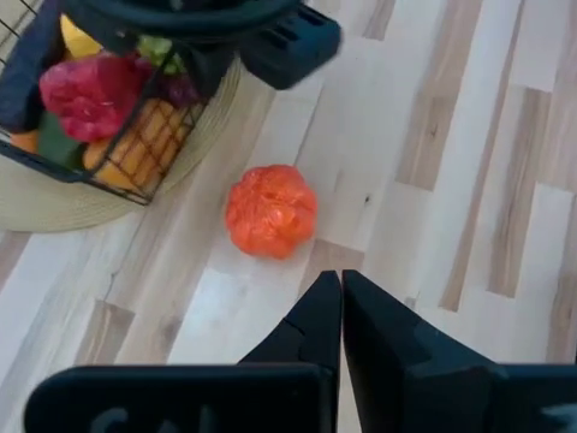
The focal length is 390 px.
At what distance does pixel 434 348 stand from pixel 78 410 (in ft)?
0.166

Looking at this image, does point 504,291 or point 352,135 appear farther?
point 352,135

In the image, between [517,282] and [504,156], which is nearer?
[517,282]

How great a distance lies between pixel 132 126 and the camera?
0.325m

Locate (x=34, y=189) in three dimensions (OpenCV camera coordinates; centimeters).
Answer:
(-25.4, -2.7, 39.5)

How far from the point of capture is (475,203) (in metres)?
0.351

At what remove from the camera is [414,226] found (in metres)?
0.350

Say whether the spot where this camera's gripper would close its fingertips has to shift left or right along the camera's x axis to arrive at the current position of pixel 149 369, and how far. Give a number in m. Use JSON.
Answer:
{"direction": "left", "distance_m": 0.027}

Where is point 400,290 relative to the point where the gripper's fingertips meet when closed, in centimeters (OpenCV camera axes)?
(8.4, 4.4, 22.5)

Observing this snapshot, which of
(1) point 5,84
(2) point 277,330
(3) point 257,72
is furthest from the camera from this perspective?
(1) point 5,84

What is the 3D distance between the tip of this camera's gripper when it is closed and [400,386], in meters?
0.052

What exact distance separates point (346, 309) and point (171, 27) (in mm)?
175

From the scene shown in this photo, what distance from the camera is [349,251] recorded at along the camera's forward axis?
349mm

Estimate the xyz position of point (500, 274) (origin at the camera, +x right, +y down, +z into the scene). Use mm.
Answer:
(184, 51, 330)

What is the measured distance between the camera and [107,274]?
1.193ft

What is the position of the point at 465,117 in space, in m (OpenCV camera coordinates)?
(0.175, -0.098, 0.378)

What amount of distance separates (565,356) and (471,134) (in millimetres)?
211

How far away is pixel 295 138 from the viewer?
0.388 meters

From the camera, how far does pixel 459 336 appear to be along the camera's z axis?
0.318 m

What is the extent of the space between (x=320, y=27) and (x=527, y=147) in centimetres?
26.2

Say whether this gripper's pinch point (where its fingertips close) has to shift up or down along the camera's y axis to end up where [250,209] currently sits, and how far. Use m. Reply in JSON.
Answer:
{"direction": "up", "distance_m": 0.025}

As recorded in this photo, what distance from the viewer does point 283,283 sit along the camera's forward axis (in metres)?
0.346

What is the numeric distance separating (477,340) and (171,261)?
10.88 inches

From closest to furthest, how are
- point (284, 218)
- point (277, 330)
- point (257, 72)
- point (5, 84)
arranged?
point (277, 330), point (257, 72), point (284, 218), point (5, 84)

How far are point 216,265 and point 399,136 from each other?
0.214 m

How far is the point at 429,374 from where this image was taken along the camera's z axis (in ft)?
0.163

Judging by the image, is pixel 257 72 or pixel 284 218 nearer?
pixel 257 72
